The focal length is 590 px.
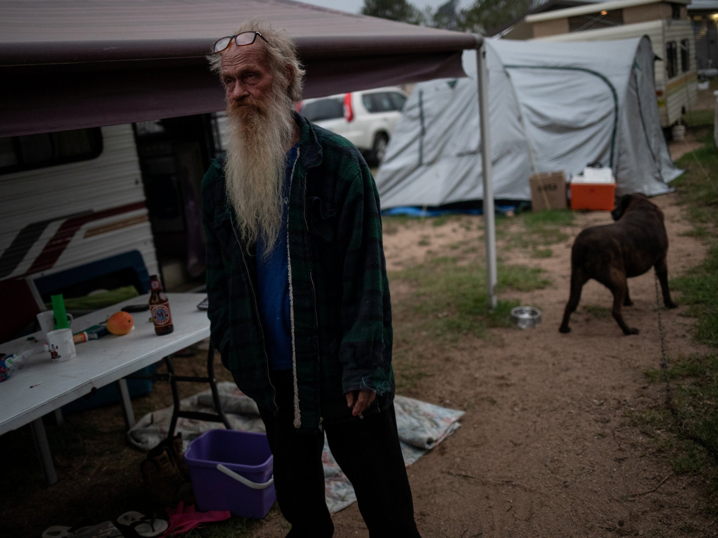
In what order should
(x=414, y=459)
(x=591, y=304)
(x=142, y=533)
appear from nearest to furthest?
(x=142, y=533), (x=414, y=459), (x=591, y=304)

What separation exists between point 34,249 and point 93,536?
2.43 meters

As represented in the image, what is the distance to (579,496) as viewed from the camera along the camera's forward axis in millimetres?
2726

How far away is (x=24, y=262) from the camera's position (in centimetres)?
421

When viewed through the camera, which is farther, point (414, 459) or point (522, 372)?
point (522, 372)

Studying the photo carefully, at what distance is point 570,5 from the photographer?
16049 millimetres

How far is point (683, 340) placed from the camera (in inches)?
160

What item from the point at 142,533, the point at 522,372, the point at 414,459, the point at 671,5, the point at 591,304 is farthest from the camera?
the point at 671,5

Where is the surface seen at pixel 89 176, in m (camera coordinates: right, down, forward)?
(-2.16, -0.75, 4.64)

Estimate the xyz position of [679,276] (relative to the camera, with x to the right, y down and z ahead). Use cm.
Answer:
(283, 6, 523)

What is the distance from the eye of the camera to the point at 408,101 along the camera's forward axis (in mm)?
9684

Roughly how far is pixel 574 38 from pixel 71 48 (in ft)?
37.8

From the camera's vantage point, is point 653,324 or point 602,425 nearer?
point 602,425

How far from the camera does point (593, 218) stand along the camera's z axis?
781 cm

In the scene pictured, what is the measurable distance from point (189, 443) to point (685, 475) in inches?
103

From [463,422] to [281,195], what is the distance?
2.26 metres

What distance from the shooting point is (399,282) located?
643 centimetres

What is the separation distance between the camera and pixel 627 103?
27.7ft

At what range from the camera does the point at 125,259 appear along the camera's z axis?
16.0 ft

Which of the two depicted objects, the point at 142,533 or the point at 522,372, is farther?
the point at 522,372

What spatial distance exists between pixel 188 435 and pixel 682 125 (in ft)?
38.2

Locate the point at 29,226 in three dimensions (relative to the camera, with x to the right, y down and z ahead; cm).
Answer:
(-241, -31, 424)

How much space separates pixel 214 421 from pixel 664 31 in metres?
11.0
